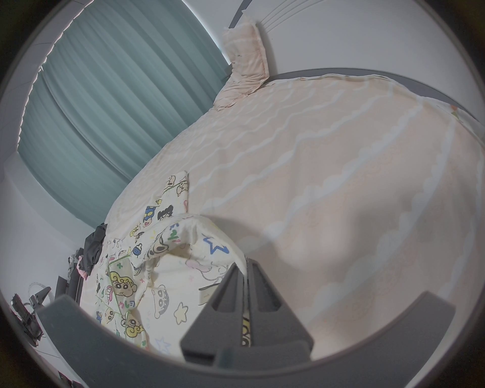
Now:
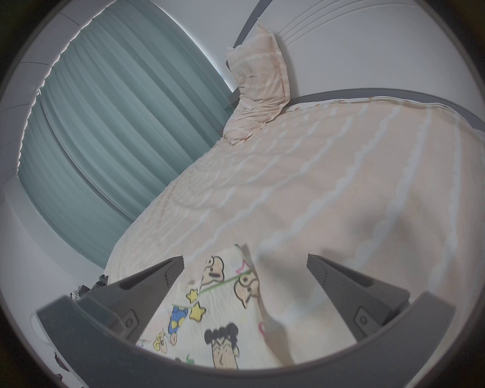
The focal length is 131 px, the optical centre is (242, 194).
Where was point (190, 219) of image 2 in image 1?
[177, 157]
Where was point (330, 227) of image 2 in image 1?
[240, 142]
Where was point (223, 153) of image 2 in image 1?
[210, 117]
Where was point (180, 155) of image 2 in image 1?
[176, 120]
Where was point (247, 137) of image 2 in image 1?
[230, 105]
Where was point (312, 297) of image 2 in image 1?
[219, 167]
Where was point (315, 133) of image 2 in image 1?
[267, 101]
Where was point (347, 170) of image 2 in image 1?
[266, 118]
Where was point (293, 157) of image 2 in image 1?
[245, 115]
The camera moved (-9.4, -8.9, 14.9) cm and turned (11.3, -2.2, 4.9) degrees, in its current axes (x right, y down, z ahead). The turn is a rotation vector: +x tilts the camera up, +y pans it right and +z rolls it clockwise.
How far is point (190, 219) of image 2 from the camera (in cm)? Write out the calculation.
In image 1: (177, 157)
Lens distortion: too large to triangulate
Depth by eye ≈ 31.3 cm
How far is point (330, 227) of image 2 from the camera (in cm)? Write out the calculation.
In image 1: (240, 142)
Lens distortion: too large to triangulate
Depth by eye ≈ 12.1 cm
